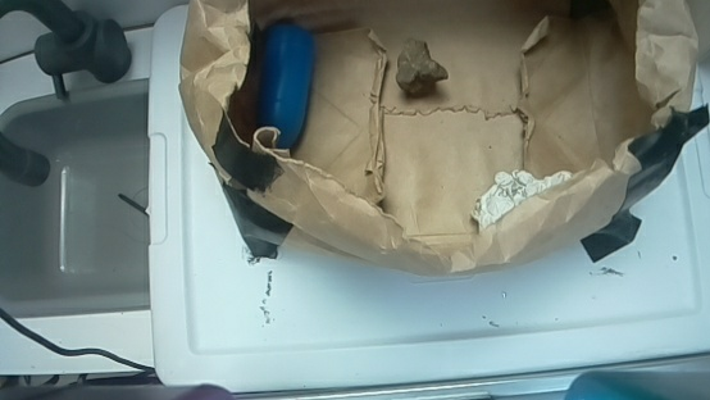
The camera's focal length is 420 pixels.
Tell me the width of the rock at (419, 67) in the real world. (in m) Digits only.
0.029
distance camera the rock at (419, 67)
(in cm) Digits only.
29.0
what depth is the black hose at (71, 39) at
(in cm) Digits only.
29.8
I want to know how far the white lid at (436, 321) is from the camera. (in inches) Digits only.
11.7
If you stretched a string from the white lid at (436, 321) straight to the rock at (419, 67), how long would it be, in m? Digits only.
0.177
